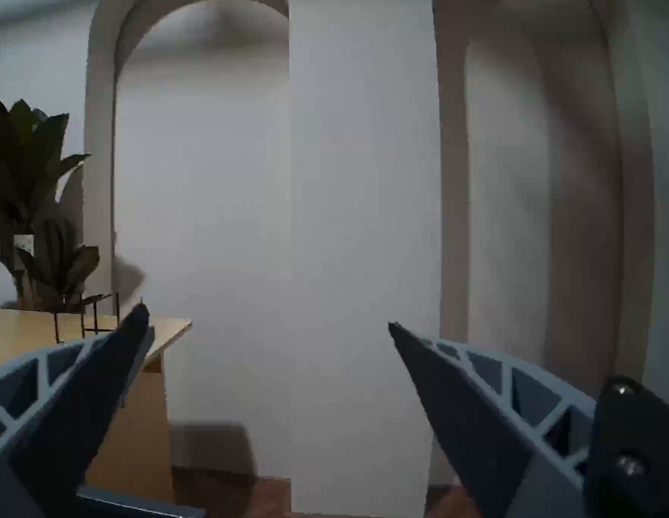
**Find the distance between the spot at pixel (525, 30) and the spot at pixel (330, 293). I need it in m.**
That's roughly 1.26 meters.

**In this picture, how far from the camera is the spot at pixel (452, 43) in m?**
1.35 meters, roughly.

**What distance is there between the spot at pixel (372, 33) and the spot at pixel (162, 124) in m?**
It comes to 0.88 meters.

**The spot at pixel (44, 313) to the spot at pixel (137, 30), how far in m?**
I'd say 1.22 meters.

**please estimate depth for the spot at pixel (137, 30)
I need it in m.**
It's roughly 1.34 meters from the lens.

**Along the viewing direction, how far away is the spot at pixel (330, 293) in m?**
It's roughly 1.25 meters from the lens.

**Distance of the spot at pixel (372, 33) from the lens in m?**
Roughly 1.17 meters from the viewpoint.

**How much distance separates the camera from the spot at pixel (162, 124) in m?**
It's about 1.38 meters away.

